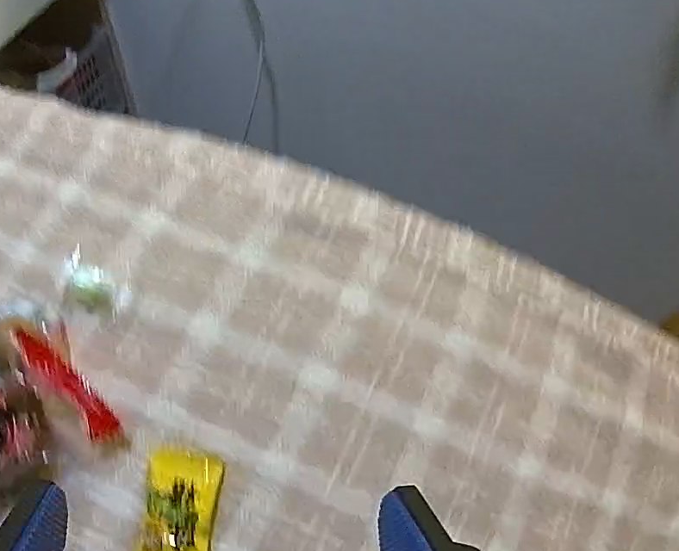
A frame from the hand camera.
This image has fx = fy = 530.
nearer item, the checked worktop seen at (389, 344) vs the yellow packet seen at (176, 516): The yellow packet
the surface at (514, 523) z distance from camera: 187 mm
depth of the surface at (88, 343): 198 mm
